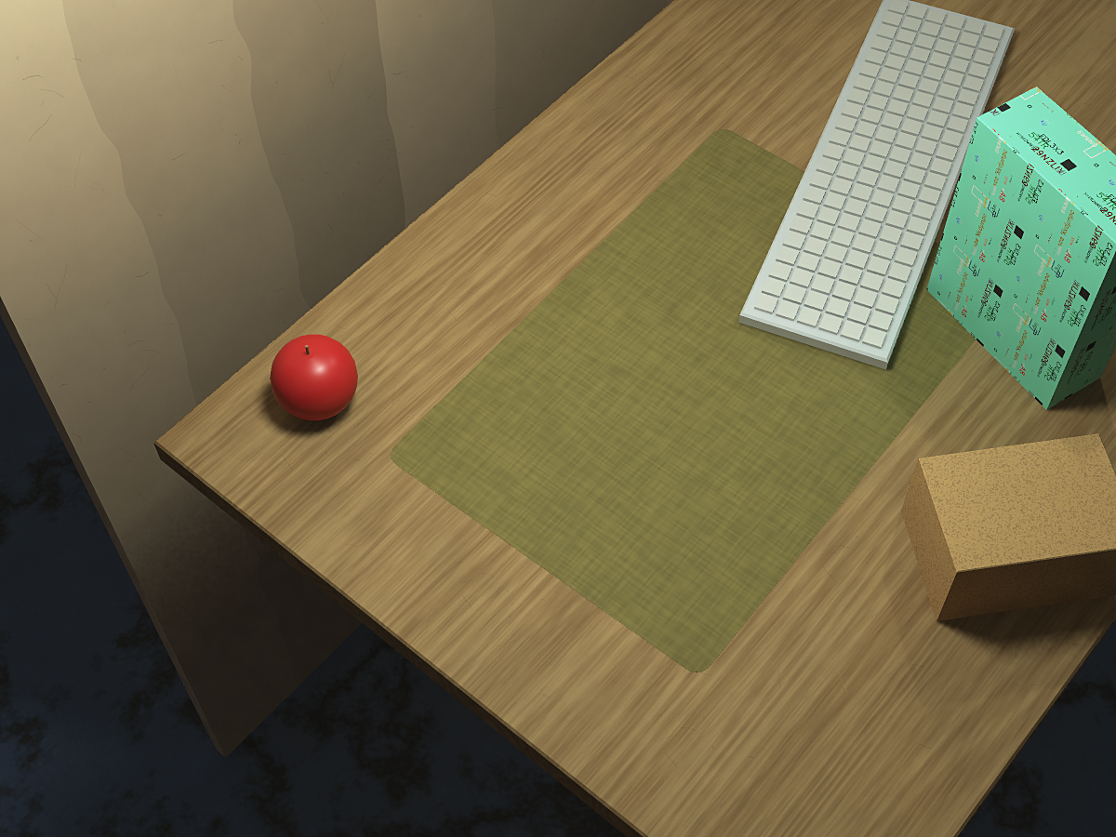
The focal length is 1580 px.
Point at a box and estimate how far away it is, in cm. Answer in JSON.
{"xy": [1014, 526], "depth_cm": 114.2}
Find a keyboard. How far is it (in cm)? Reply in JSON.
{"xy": [879, 183], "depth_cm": 141.2}
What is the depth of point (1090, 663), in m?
2.14
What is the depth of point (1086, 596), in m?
1.19
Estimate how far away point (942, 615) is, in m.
1.18
